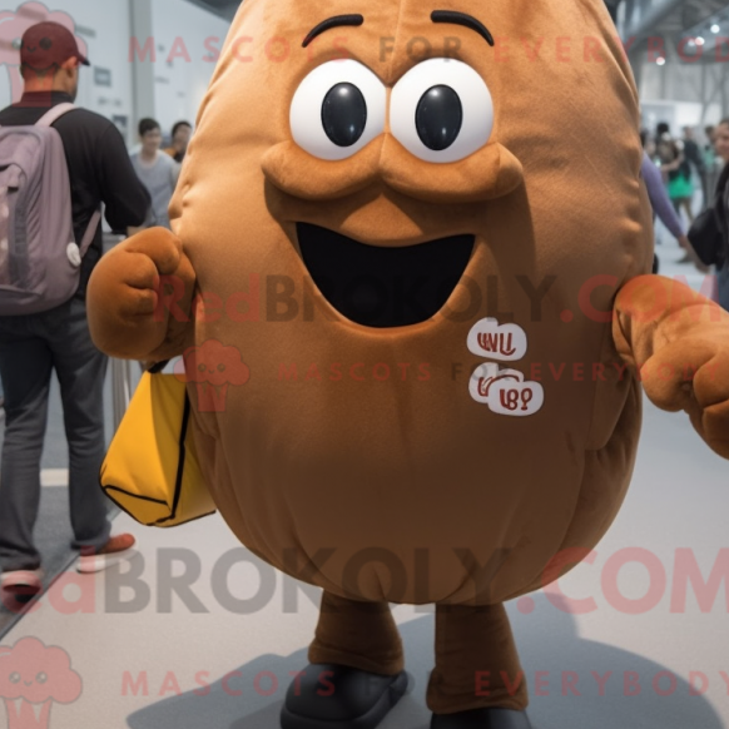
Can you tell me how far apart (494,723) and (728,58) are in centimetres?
1591

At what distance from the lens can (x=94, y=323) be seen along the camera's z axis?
5.56 ft

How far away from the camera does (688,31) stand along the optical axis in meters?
14.0

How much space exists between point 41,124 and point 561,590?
1813 millimetres

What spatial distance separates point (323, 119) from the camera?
61.1 inches

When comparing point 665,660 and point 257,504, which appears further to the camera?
point 665,660

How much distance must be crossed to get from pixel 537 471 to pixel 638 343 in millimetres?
253

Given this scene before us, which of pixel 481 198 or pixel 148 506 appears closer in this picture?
pixel 481 198

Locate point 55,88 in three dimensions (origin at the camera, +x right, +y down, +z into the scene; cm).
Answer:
(-81, -73, 286)

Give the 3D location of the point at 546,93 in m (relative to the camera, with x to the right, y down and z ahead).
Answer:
(0.27, -0.40, 1.60)

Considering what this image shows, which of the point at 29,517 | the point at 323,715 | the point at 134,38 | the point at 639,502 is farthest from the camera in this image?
the point at 134,38

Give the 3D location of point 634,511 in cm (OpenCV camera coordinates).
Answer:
(90, 49, 361)

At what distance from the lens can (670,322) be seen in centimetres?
154

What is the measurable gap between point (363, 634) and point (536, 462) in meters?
0.75

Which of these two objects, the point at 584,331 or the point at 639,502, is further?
the point at 639,502

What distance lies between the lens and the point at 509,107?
156cm

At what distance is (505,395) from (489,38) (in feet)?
1.74

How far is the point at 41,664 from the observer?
2.52 metres

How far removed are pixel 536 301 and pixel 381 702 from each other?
1.04 meters

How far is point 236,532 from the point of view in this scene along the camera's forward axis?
6.31ft

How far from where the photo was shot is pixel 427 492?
165cm

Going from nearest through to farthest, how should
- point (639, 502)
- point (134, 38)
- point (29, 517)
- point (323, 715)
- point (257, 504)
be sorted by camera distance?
point (257, 504) < point (323, 715) < point (29, 517) < point (639, 502) < point (134, 38)

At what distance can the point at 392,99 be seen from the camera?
5.07ft
